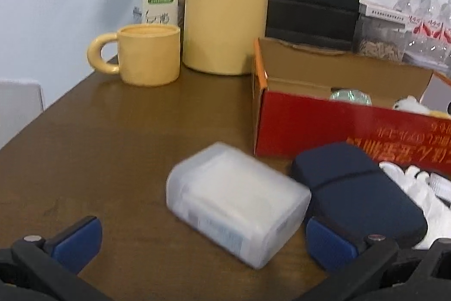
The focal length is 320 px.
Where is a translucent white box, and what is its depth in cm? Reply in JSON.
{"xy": [237, 196], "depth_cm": 20.1}
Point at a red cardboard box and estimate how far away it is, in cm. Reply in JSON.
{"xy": [371, 127], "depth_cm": 27.6}
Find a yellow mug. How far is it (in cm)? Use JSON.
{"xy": [147, 54], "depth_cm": 43.5}
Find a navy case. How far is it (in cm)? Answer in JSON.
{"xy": [353, 192], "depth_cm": 20.7}
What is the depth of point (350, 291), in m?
0.066
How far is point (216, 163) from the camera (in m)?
0.225
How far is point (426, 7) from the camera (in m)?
0.584
